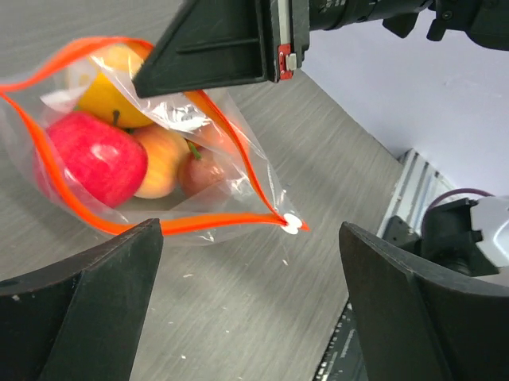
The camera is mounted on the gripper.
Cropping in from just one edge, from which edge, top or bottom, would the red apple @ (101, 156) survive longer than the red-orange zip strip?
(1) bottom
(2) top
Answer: 2
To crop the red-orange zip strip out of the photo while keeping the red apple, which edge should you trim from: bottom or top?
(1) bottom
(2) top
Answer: 2
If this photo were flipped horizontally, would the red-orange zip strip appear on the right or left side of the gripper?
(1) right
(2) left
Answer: 1
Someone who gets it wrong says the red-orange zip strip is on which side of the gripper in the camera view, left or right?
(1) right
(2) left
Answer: 1
